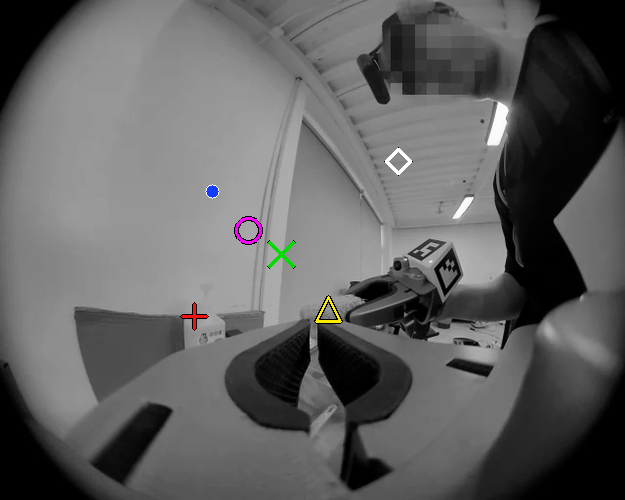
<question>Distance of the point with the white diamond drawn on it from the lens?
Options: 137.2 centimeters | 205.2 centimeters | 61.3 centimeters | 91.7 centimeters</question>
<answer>205.2 centimeters</answer>
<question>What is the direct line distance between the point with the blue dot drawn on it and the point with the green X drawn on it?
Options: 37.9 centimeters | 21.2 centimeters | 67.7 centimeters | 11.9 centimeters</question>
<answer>37.9 centimeters</answer>
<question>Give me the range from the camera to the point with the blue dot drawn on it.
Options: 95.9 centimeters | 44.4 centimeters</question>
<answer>44.4 centimeters</answer>
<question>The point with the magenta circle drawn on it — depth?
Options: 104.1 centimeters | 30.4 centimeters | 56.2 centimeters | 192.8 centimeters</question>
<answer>56.2 centimeters</answer>
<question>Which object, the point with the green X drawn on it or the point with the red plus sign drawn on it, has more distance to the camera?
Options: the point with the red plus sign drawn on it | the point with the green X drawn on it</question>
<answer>the point with the green X drawn on it</answer>
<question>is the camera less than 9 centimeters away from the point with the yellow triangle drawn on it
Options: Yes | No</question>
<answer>No</answer>
